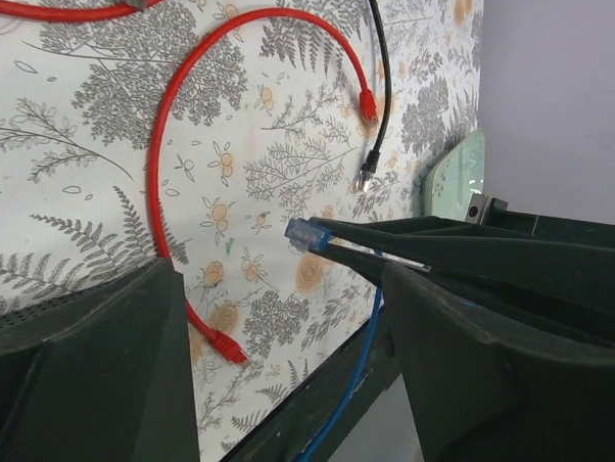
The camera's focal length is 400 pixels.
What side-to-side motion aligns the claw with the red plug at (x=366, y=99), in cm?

8.1 centimetres right

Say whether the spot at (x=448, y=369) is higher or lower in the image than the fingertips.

lower

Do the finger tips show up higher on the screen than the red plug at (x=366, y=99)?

no

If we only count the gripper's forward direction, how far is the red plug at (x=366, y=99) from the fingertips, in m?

about 0.247 metres

